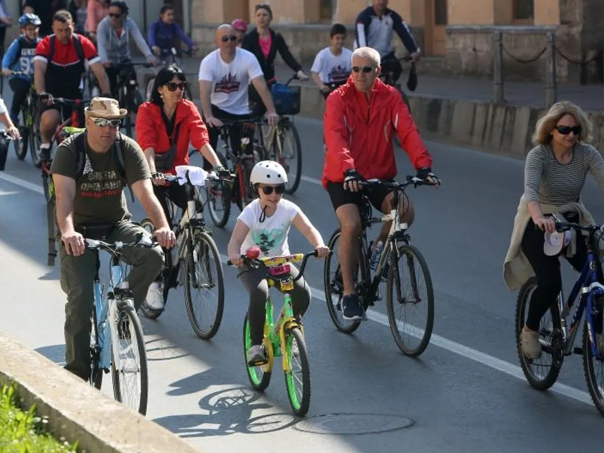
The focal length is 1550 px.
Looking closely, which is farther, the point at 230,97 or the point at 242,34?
the point at 242,34

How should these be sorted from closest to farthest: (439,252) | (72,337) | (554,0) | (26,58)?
(72,337)
(439,252)
(26,58)
(554,0)

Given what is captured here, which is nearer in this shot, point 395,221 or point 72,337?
point 72,337

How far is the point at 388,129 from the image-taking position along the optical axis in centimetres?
1011

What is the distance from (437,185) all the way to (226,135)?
560 cm

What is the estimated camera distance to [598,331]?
8153 millimetres

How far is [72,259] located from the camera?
813 cm

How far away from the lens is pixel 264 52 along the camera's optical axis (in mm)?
17832

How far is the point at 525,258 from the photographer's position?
8.77 meters

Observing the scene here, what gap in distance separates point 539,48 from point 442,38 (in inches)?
167

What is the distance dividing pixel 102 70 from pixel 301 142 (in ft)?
15.5

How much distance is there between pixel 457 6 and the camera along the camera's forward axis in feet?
84.8

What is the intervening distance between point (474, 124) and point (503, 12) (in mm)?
6022

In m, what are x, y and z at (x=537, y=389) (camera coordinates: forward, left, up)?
(8.76, -1.33, -0.92)

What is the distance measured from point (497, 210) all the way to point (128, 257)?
279 inches

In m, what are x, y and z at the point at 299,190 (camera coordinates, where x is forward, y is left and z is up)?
(16.42, 0.03, 0.38)

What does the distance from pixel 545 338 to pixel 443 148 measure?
35.5ft

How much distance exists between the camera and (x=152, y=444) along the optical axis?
19.3 feet

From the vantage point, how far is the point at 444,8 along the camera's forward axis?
91.1 ft

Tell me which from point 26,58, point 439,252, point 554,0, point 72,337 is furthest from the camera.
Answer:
point 554,0

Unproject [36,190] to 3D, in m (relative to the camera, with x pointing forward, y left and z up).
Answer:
(16.90, 2.88, 0.39)

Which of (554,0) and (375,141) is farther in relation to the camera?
(554,0)

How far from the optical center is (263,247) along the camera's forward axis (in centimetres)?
890
